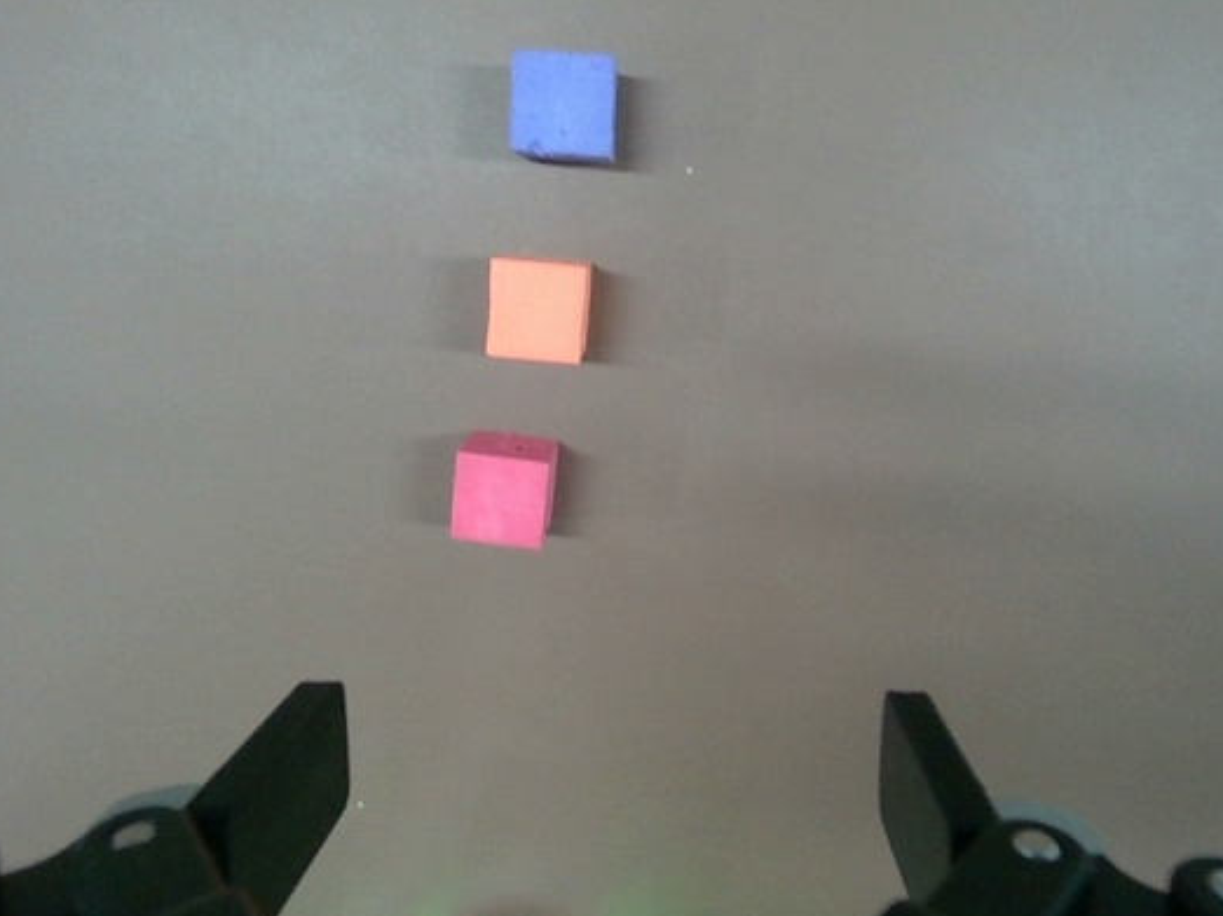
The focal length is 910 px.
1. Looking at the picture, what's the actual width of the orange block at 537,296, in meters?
roughly 0.060 m
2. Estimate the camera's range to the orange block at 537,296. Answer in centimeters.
roughly 55.9 cm
